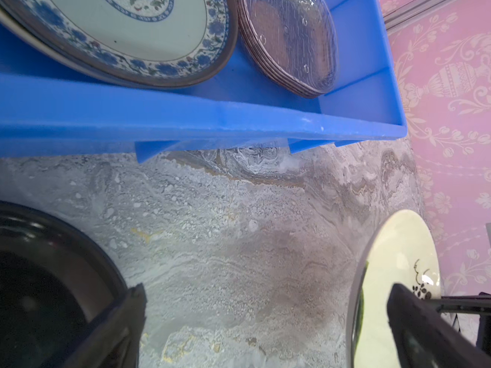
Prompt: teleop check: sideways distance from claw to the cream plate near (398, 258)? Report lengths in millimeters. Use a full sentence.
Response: Lining my fingers up with the cream plate near (398, 258) takes a sideways move of 121 millimeters right.

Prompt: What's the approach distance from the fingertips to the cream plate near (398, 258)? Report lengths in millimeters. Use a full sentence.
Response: Looking down the gripper's axis, the fingertips are behind the cream plate near (398, 258) by 104 millimeters.

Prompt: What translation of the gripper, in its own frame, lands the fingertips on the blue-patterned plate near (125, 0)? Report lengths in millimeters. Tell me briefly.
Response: Go 89 millimeters left, 97 millimeters up and 121 millimeters forward.

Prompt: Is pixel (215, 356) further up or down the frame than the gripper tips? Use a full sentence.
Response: Pixel (215, 356) is further down in the frame.

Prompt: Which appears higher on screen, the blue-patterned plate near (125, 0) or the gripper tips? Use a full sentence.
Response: The blue-patterned plate near (125, 0) is higher in the image.

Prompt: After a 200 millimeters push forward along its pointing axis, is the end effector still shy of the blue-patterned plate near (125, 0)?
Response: no

